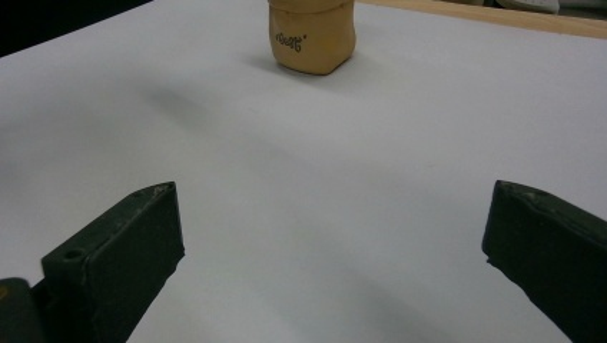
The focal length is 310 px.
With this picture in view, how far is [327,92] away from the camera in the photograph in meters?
0.276

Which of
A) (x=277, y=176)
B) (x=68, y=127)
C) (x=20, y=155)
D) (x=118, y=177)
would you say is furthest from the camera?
(x=68, y=127)

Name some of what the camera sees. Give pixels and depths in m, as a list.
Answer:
- tan holder (311, 36): 0.270 m

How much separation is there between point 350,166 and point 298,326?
0.346ft

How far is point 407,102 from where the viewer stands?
0.817ft

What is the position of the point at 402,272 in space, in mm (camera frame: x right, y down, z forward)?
(49, 50, 153)

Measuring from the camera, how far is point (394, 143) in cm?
21.8

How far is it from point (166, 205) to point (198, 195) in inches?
5.27

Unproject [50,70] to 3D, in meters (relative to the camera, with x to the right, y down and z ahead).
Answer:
(-0.331, -0.132, 0.406)

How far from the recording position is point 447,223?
16.8cm

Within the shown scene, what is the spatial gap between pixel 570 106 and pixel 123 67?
44.6 cm

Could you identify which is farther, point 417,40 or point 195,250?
point 417,40

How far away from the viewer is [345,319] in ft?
0.465

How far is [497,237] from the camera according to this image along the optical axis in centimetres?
8.5

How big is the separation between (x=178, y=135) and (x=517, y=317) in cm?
25.5

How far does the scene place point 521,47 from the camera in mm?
282

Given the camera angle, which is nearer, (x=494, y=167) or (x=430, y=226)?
(x=430, y=226)

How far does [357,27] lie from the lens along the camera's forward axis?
36.3cm
